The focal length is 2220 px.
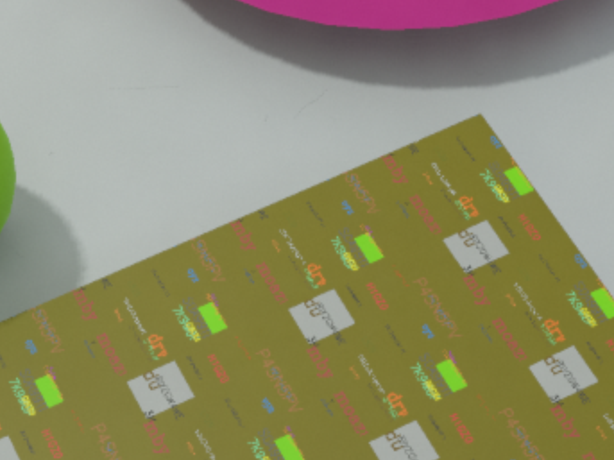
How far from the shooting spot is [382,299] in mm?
756

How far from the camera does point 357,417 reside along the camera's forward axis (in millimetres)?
729

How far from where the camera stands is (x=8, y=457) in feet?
2.392

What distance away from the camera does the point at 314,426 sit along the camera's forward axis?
728 mm

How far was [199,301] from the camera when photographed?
760mm

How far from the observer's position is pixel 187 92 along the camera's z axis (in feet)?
2.729

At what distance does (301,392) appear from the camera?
73.6 cm

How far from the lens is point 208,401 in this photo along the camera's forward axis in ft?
2.416
